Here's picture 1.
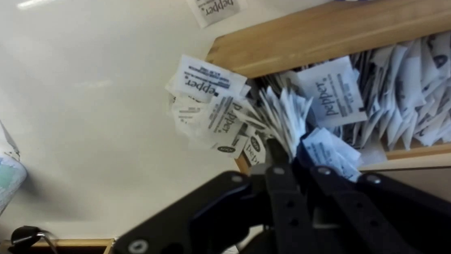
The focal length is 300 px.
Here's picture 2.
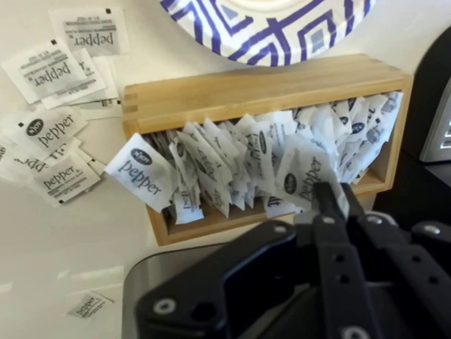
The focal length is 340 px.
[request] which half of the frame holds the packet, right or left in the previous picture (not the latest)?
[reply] right
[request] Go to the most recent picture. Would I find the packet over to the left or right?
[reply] left
